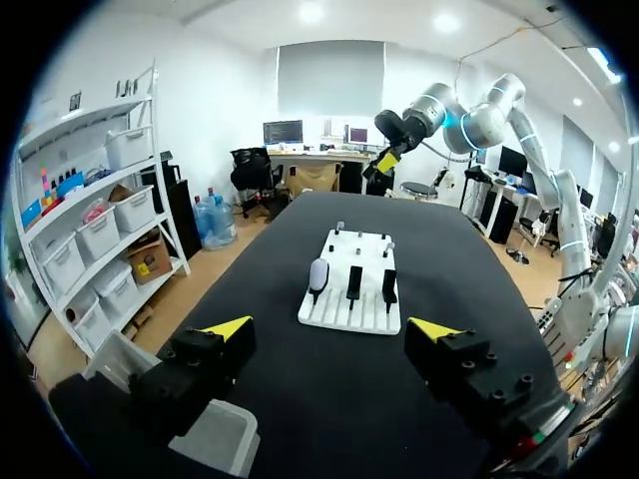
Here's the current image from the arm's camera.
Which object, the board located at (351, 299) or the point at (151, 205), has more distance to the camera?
The point at (151, 205)
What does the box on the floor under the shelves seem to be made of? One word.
Cardboard
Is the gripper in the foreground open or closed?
It's open
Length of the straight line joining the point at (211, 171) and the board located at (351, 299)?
Roughly 95.9 inches
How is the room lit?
The room is brightly lit by ceiling lights.
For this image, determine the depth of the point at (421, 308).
Roughly 12.7 inches
